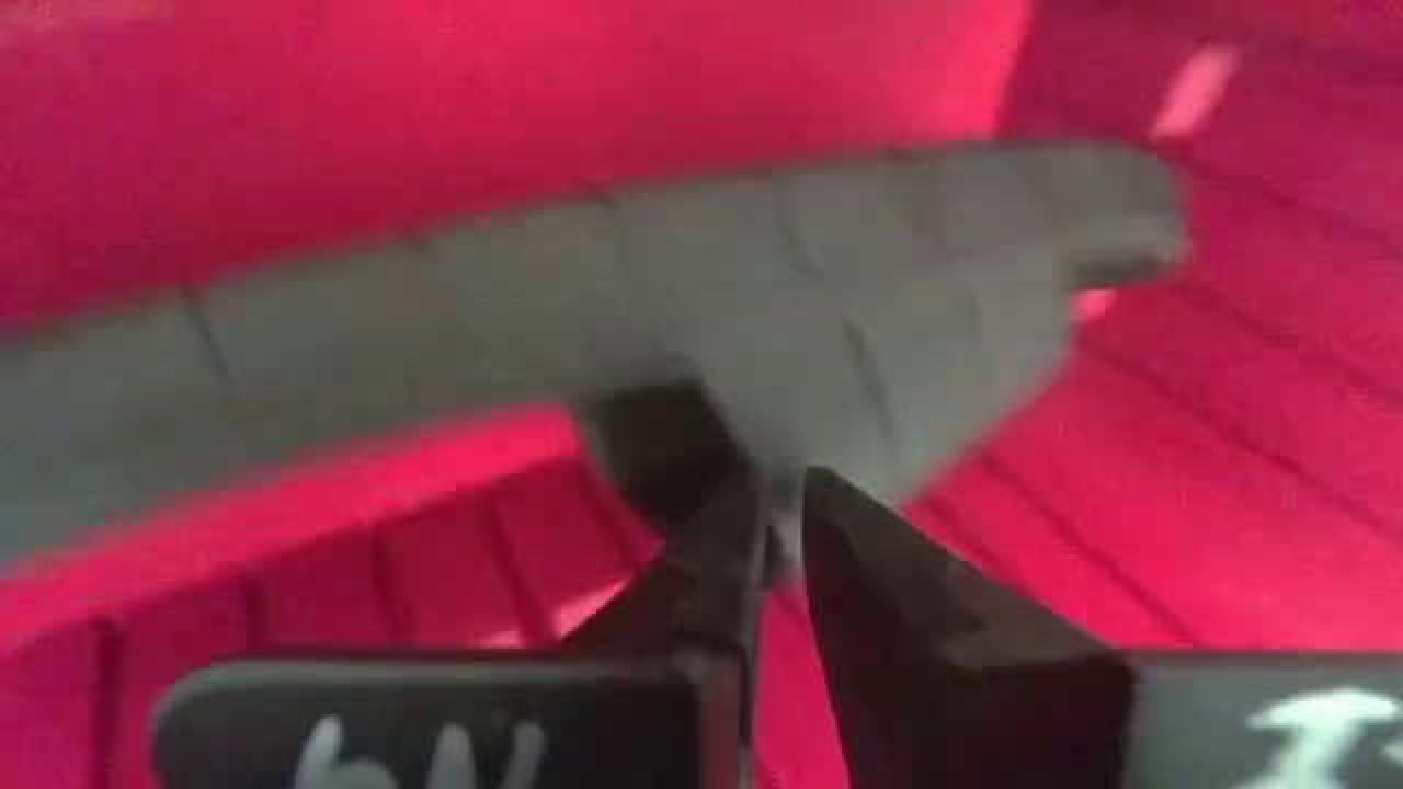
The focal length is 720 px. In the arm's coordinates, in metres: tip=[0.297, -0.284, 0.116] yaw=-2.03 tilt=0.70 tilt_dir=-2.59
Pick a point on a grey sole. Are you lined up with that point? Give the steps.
Grey sole: pixel (656, 329)
Spot straight below the gripper: (695, 442)
Offset right in the picture ≈ 0.002 m
Offset up in the picture ≈ 0.014 m
Picture right, in the arm's axes = (cos(yaw), sin(yaw)) = (cos(-2.03), sin(-2.03)) = (-0.443, -0.896)
Picture up, in the arm's axes = (-sin(yaw), cos(yaw)) = (0.896, -0.443)
Move = offset right × picture right + offset up × picture up = 0.002 × (-0.443, -0.896) + 0.014 × (0.896, -0.443) = (0.012, -0.008) m
New position = tip + move = (0.297, -0.284) + (0.012, -0.008) = (0.309, -0.292) m
Length of the move = √(0.012² + (-0.008)²) = 0.014 m
Lined up (within 0.02 m)? 0.014 < 0.02, so yes
